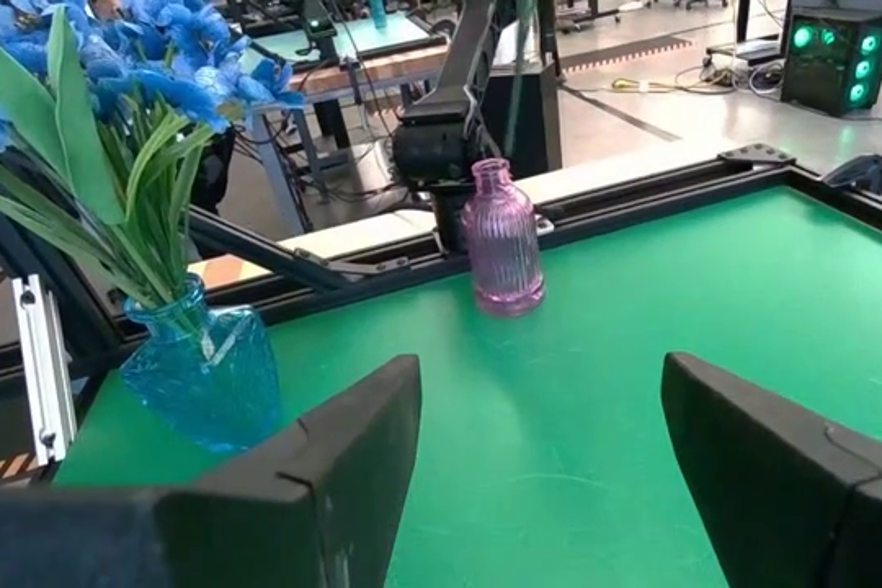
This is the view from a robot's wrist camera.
Along the gripper's forward direction, how far do the fingertips have left to the blue vase seen at (213,374)? Reply in plain English. That'd be 19.5 cm.
Looking at the image, is the blue vase seen at (213,374) situated on the gripper's left or right? Reply in plain English. Hmm, left.
